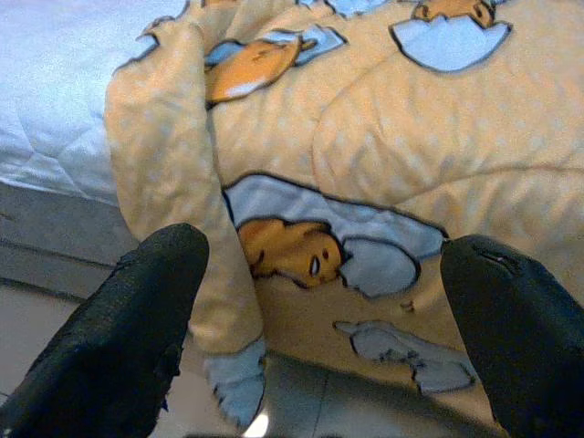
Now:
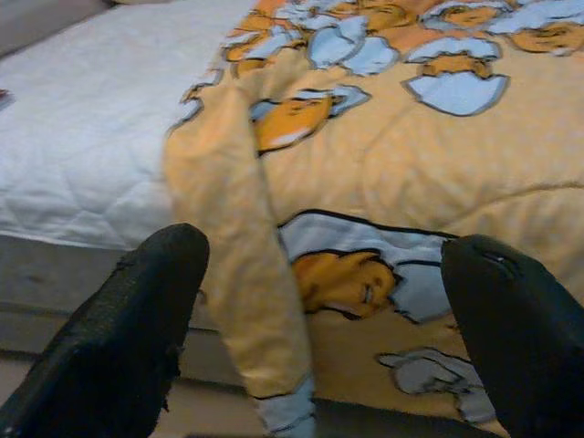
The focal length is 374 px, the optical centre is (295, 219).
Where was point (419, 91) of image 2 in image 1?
[403, 39]
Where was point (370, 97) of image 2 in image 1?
[346, 43]
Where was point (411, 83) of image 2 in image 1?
[397, 28]
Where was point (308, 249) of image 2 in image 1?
[255, 214]
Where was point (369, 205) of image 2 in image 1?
[319, 172]
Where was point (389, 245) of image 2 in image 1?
[337, 218]
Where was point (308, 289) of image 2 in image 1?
[255, 255]
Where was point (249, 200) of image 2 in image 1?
[191, 157]
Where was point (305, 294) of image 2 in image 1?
[251, 259]
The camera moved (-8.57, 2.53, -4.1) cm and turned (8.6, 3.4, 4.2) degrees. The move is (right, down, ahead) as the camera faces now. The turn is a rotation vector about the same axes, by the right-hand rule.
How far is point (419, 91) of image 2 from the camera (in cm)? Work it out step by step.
Same point in image 1: (403, 39)
Lens distortion: small
Without the rotation = (403, 39) rotated by (-8.6, -3.4, -4.2) degrees = (363, 100)
Shift in x = 363 - 419 = -56 px
Pixels from centre = 363 - 295 = 68 px
Depth = (focal length * move right - pixels from centre * move ahead) / shift = (374 * (-8.57) - 68 * (-4.1)) / (-56) = (-3205.18 - (-278.8)) / (-56) = -2926.38 / (-56) = 52.3 cm
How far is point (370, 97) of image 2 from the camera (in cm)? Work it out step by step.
Same point in image 1: (346, 43)
Lens distortion: small
Without the rotation = (346, 43) rotated by (-8.6, -3.4, -4.2) degrees = (311, 106)
Shift in x = 311 - 370 = -59 px
Pixels from centre = 311 - 295 = 16 px
Depth = (focal length * move right - pixels from centre * move ahead) / shift = (374 * (-8.57) - 16 * (-4.1)) / (-59) = (-3205.18 - (-65.6)) / (-59) = -3139.58 / (-59) = 53.2 cm
